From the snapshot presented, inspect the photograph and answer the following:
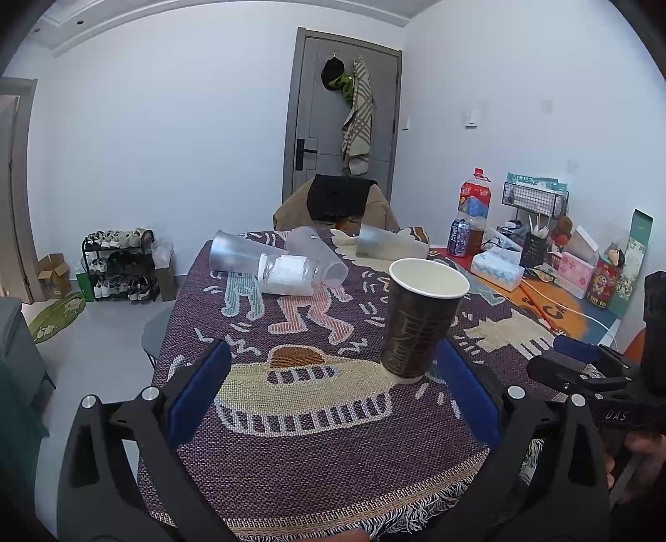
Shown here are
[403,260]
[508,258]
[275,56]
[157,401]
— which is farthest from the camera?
[275,56]

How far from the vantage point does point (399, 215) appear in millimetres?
2004

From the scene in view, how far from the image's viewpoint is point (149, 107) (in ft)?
4.004

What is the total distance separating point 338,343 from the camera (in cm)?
35.0

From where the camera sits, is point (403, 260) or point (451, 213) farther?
point (451, 213)

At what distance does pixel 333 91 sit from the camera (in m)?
1.616

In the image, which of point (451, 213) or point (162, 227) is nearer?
point (451, 213)

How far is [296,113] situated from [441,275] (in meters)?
1.806

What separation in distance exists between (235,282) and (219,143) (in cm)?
154.2

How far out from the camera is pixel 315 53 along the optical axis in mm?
1432

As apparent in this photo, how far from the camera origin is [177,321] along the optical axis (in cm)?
31.2

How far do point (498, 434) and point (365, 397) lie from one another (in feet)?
0.751

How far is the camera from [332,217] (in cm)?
122.6

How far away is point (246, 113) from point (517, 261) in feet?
6.005

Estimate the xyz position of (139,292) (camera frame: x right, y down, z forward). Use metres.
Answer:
(-1.452, 0.183, 1.512)

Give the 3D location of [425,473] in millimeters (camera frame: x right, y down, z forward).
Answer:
(86, 190, 169)

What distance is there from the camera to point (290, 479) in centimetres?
16.3

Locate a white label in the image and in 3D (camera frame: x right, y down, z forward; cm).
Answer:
[287, 275], at (-7.5, 1.2, 42.2)
